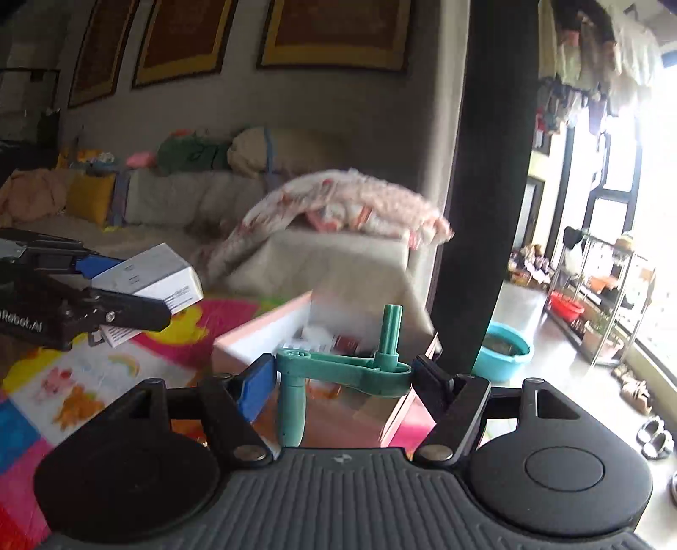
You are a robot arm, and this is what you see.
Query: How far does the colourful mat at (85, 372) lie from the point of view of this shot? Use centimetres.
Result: approximately 28.3 centimetres
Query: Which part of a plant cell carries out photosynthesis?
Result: The chloroplast
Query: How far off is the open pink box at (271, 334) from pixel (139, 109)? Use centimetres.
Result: approximately 180.3 centimetres
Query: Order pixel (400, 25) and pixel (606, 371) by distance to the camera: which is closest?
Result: pixel (400, 25)
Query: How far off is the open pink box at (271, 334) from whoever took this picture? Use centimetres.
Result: approximately 40.0 centimetres
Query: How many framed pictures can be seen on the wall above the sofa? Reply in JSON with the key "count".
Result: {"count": 3}
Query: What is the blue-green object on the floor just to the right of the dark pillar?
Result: It is a round plastic basin.
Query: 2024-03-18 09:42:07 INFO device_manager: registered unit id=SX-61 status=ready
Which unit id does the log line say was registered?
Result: The registered unit id is SX-61.
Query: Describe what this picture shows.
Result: A wrist-camera view of a living room shows a black gripper holding a green plastic piece, with another gripper holding a small white box at the left, an open pink box on a colourful mat, a covered sofa behind, and a bright area with hanging laundry at the right.
